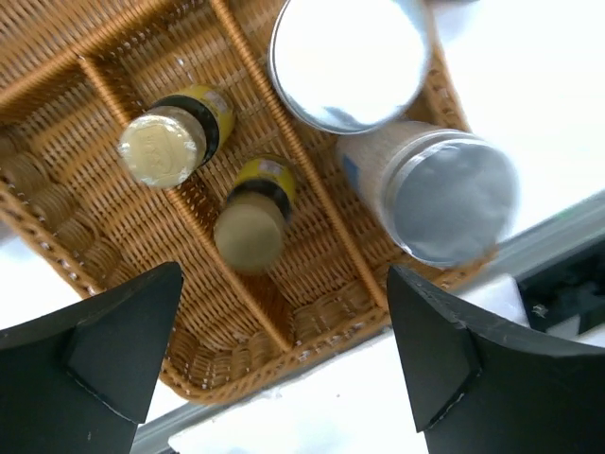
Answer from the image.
How far off is the point at (385, 249) from whoever took this picture? Roughly is fine. Use a full sentence.
Answer:
The point at (385, 249) sits 334 mm from the camera.
Give the 3D distance separating the point at (225, 134) and the point at (32, 267). Roughly is fine. Use a full sentence.
Answer:
The point at (32, 267) lies at a distance from the point at (225, 134) of about 232 mm.
Can you measure the point at (278, 244) to the point at (282, 52)? Roughly is fine. Use a full sentence.
Answer:
The vector from the point at (278, 244) to the point at (282, 52) has a length of 74 mm.
What's the distance to the point at (282, 52) from the camera position? Roughly is fine. Use a full sentence.
Answer:
Seen from the camera, the point at (282, 52) lies at a depth of 131 mm.
